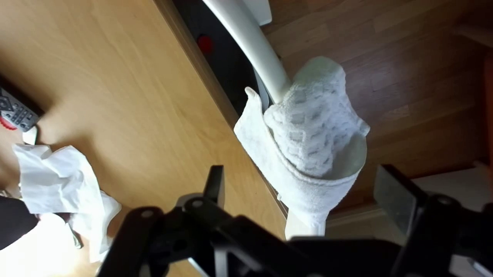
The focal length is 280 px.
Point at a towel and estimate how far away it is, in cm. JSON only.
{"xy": [303, 139], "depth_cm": 25.9}
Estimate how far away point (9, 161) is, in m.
0.570
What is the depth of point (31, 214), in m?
0.644
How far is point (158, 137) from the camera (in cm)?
49.8
